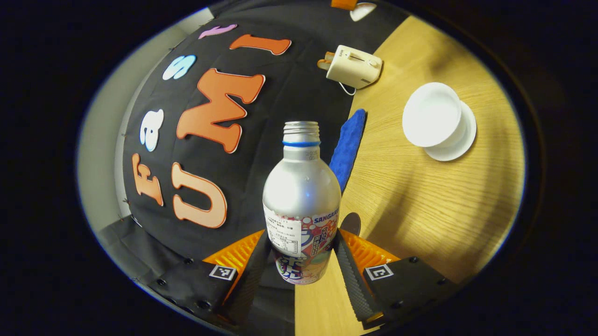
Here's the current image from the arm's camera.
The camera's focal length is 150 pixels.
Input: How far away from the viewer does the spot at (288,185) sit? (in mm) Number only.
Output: 94
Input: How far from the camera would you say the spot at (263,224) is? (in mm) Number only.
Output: 588
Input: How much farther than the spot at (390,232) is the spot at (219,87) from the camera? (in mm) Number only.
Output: 292
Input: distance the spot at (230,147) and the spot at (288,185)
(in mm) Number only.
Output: 501
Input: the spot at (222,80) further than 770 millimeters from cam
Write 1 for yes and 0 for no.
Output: 0
